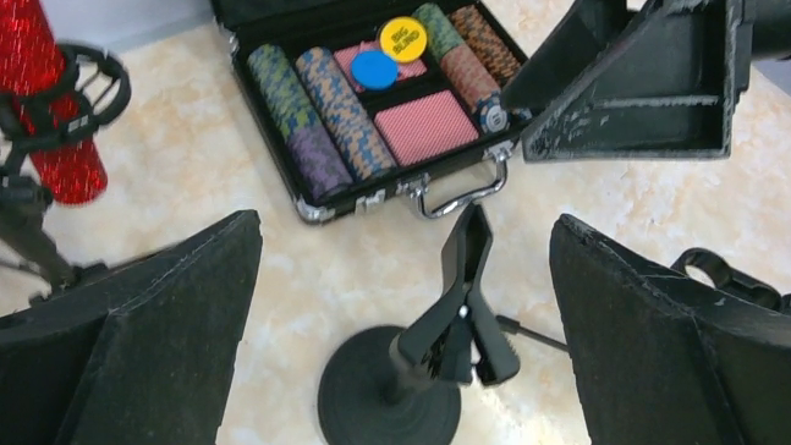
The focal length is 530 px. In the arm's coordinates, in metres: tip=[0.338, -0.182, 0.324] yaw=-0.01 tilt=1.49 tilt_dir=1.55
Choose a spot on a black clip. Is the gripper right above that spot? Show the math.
Black clip: at (465, 287)
Where the gripper would land: (349, 415)
Offset right in the picture ≈ 0.038 m
Offset up in the picture ≈ 0.016 m
Picture right, in the arm's axes = (cos(yaw), sin(yaw)) = (cos(-0.01), sin(-0.01)) = (1.000, -0.010)
Picture up, in the arm's axes = (-sin(yaw), cos(yaw)) = (0.010, 1.000)
Move = offset right × picture right + offset up × picture up = 0.038 × (1.000, -0.010) + 0.016 × (0.010, 1.000) = (0.038, 0.016) m
Target = tip + move = (0.338, -0.182) + (0.038, 0.016) = (0.376, -0.166) m
Distance to move = √(0.038² + 0.016²) = 0.041 m
Lined up (within 0.02 m)? 0.041 ≥ 0.02, so no
